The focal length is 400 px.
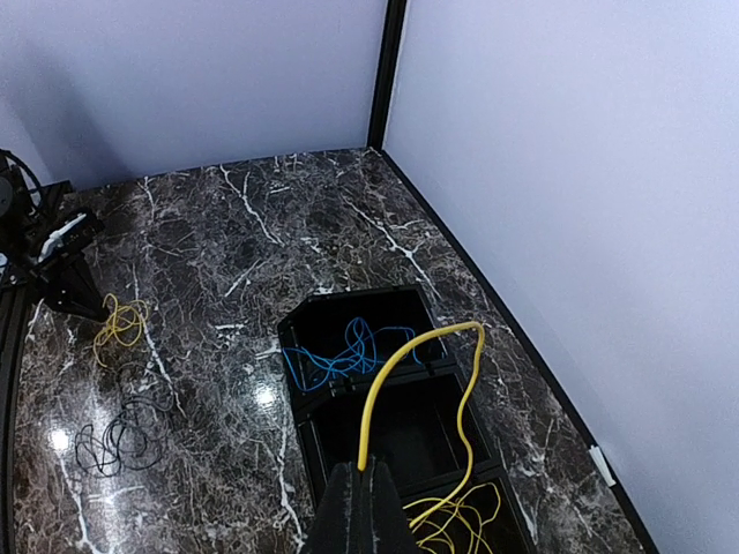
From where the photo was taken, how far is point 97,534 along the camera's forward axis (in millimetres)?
291

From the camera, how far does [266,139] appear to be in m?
0.829

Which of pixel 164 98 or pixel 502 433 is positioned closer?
pixel 502 433

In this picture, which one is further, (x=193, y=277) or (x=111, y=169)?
(x=111, y=169)

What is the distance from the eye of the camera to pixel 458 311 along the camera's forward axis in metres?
0.570

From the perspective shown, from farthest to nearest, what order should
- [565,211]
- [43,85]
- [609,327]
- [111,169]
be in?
[111,169] → [43,85] → [565,211] → [609,327]

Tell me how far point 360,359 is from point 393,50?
658 mm

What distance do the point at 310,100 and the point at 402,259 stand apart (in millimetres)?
431

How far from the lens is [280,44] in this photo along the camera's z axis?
0.685 metres

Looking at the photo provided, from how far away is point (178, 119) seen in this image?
711mm

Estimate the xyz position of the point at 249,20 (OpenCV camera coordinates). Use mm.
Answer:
(-207, -490, 625)

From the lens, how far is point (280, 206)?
0.692m

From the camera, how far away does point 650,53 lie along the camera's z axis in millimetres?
288

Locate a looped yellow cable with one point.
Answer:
[119,324]

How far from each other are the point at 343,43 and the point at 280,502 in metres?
0.814

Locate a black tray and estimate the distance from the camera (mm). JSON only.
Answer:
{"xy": [348, 300], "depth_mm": 465}

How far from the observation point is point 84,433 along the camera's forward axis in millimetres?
365

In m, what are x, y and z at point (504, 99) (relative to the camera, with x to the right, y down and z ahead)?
(0.214, -0.262, 0.517)

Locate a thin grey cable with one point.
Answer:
[121,439]

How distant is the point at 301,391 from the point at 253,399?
7.3 cm
